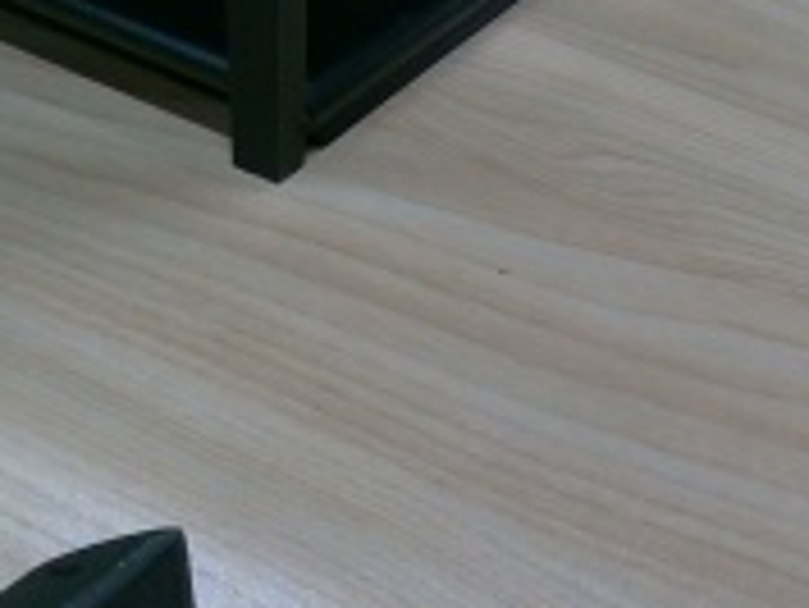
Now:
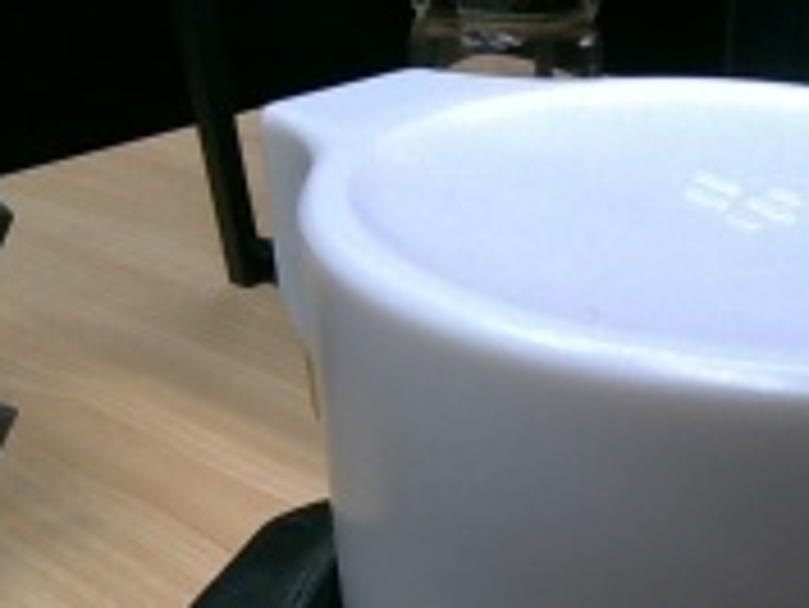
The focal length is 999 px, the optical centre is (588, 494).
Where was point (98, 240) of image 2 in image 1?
out of view
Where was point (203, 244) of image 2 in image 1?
out of view
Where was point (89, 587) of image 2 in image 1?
out of view
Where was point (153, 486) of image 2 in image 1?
out of view
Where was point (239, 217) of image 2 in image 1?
out of view
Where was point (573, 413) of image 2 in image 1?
out of view
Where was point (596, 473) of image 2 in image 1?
out of view
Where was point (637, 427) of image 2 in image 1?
out of view
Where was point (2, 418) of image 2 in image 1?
out of view
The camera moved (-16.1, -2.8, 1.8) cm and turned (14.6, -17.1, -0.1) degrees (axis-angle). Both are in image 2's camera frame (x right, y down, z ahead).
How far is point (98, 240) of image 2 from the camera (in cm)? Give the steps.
In image 1: out of view, so can't triangulate
Depth by eye: about 39.1 cm
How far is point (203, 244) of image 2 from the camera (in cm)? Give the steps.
In image 1: out of view, so can't triangulate
Depth by eye: about 38.6 cm
